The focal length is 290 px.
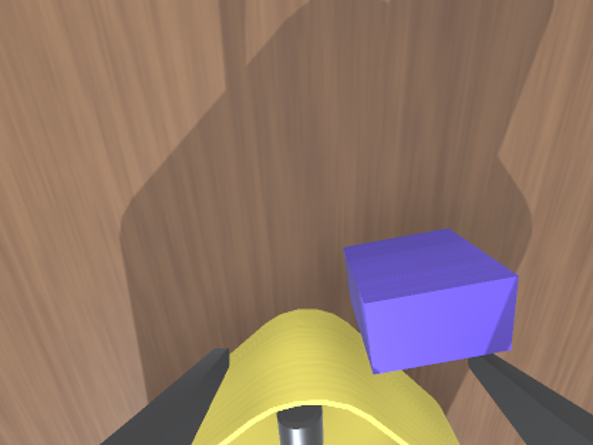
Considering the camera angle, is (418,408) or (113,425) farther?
(113,425)

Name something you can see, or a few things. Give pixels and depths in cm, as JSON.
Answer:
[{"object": "plug", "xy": [300, 432], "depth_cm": 15.6}, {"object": "block", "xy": [430, 300], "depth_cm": 10.3}]

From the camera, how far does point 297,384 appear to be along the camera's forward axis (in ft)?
0.380

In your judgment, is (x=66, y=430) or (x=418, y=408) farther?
(x=66, y=430)

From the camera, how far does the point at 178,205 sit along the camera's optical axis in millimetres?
148

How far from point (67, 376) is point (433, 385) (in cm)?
23.2

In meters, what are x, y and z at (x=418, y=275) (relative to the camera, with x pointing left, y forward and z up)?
(-0.050, 0.114, -0.022)

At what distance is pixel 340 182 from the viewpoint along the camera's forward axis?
0.471ft

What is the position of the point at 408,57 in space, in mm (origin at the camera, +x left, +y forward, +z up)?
(-49, 127, 70)

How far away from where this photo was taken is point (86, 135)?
0.455ft

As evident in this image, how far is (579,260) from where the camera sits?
15.6cm

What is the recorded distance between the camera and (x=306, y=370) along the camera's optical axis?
12.3cm

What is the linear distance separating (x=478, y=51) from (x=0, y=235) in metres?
0.239

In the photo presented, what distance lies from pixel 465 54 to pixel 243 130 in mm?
102

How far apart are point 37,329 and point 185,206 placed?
0.378ft

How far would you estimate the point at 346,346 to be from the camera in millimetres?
145

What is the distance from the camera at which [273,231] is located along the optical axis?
0.152m
